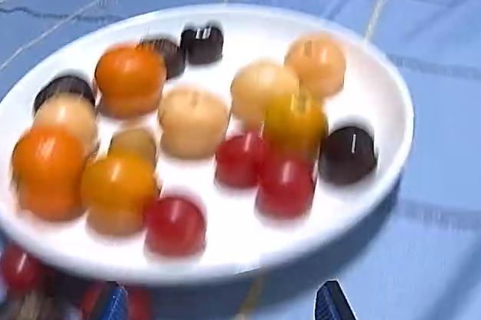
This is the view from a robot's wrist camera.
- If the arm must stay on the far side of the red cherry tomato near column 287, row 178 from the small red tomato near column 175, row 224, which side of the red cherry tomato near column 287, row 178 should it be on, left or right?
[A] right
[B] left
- [A]
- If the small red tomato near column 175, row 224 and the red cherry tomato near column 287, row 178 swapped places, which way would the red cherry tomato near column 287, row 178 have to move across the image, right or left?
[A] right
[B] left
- [B]
